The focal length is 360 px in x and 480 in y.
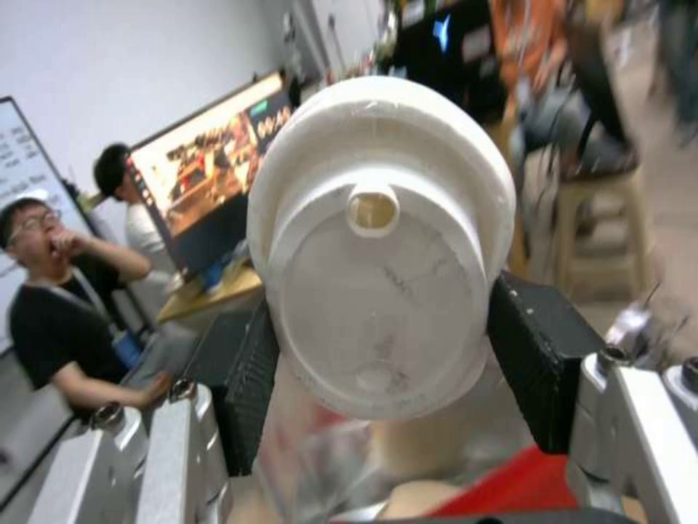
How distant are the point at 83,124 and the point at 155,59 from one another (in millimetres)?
755

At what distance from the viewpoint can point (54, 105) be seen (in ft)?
7.163

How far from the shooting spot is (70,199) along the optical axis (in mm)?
2158

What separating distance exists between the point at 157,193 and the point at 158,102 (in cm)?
202.3

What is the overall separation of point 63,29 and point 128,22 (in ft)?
1.568

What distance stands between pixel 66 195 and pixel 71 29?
0.866 m

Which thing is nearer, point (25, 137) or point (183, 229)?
point (183, 229)

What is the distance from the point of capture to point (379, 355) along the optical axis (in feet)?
0.411

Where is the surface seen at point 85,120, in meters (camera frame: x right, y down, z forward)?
(-1.756, -0.723, 2.334)

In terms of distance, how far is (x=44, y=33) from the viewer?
2.171 metres

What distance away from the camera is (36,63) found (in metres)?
2.121

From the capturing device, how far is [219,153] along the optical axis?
1284 mm

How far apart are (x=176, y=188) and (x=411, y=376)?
4.139ft

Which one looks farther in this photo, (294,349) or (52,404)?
(52,404)

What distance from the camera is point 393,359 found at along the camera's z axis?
4.94 inches

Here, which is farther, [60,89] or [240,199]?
[60,89]

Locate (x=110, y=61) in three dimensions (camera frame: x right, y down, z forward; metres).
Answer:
(-1.702, -1.093, 2.506)

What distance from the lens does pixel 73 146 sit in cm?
225.8

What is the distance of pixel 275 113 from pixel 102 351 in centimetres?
104.9

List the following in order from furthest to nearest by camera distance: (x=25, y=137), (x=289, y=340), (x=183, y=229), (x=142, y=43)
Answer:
1. (x=142, y=43)
2. (x=25, y=137)
3. (x=183, y=229)
4. (x=289, y=340)

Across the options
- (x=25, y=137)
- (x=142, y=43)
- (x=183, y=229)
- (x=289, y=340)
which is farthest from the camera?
(x=142, y=43)

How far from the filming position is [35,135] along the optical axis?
202.2 cm

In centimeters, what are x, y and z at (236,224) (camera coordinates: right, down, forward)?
(-42.8, -11.6, 135.6)
